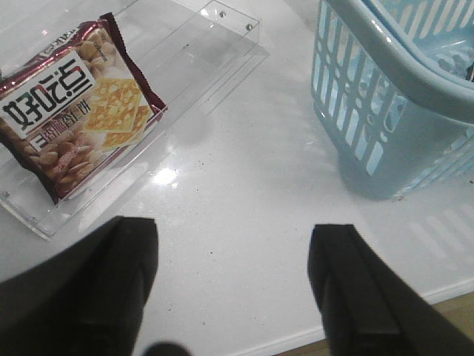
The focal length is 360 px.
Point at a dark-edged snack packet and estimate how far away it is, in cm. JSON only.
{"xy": [79, 103], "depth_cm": 32.6}
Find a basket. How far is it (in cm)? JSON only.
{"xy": [420, 144], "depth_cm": 26.5}
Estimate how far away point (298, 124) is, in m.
0.418
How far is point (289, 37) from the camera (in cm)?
49.5
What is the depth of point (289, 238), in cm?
34.8
